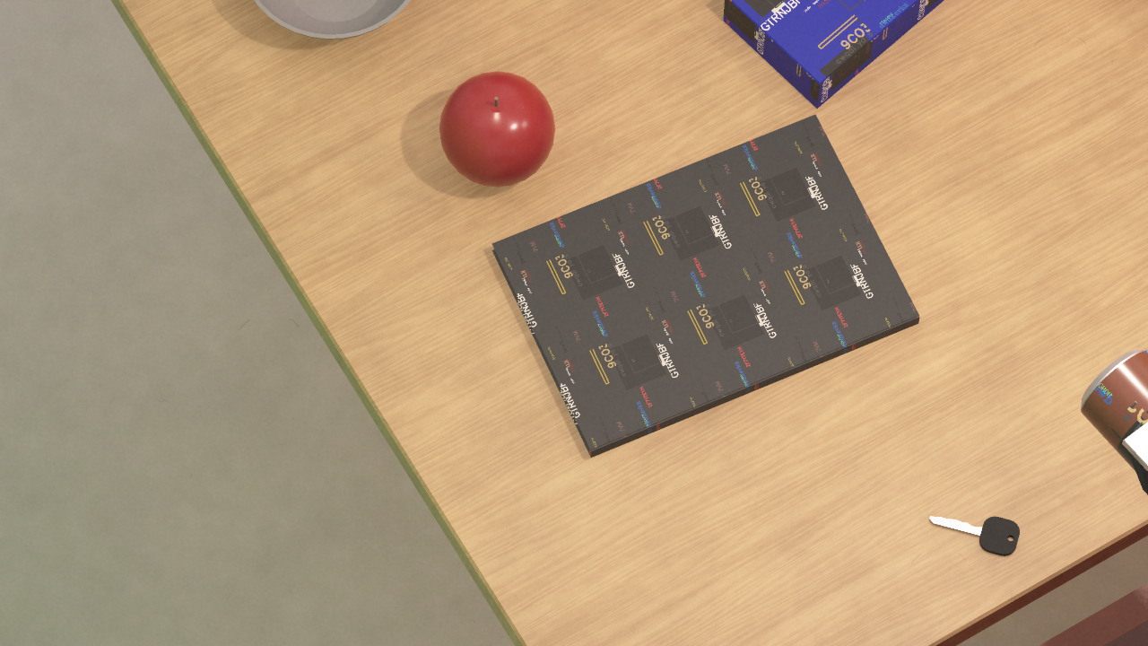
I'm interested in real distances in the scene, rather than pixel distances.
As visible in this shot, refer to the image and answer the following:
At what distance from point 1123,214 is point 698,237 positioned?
0.282 metres

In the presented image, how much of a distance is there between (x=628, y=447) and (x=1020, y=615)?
2.332ft

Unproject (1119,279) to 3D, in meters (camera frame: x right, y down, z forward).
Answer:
(0.358, -0.029, 2.935)

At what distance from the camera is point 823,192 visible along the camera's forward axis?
2947mm

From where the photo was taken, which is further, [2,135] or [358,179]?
[2,135]

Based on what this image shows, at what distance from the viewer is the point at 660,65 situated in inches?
118.01

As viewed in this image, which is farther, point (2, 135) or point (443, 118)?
point (2, 135)

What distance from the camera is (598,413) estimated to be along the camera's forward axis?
9.461 feet

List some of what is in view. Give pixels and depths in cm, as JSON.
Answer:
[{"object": "book", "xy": [704, 284], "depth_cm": 292.0}]

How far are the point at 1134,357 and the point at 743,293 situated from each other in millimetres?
423

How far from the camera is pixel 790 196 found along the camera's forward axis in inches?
115.97

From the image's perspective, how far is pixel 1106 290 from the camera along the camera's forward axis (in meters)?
2.932

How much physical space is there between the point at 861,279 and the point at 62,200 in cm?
95.0

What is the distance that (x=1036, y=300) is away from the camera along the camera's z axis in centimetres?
292.9

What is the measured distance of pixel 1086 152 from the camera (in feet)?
9.750

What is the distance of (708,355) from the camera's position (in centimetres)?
290.0

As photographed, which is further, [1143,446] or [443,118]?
[443,118]

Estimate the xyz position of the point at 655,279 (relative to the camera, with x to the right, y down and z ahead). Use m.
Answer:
(0.053, -0.028, 2.922)
